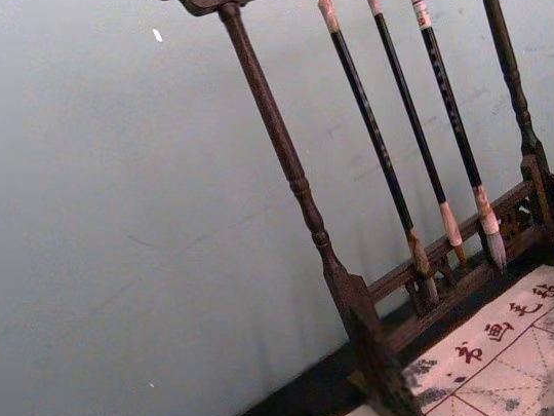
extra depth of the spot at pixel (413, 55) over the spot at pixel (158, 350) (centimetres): 5.3
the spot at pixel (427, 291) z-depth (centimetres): 27.5
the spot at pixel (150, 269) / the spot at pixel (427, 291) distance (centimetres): 22.0
